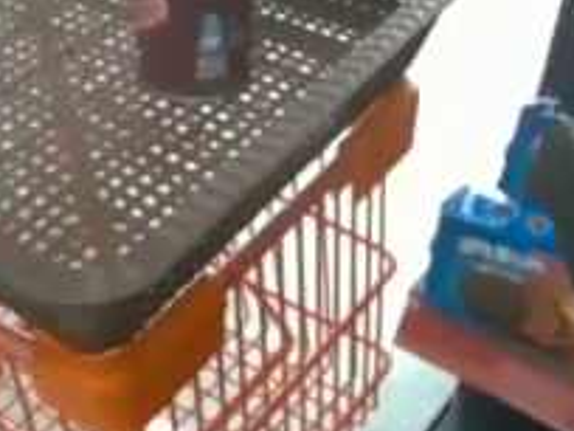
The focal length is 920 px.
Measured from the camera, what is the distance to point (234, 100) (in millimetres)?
514

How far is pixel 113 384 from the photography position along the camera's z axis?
334 mm

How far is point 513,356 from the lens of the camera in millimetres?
760

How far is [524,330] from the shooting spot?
2.507ft

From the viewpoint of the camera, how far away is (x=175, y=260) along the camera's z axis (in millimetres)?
321

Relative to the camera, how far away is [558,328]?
745mm

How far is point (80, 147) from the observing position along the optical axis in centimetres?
49.2

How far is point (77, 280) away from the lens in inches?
12.12

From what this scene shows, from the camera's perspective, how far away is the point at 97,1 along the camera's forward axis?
0.578 metres
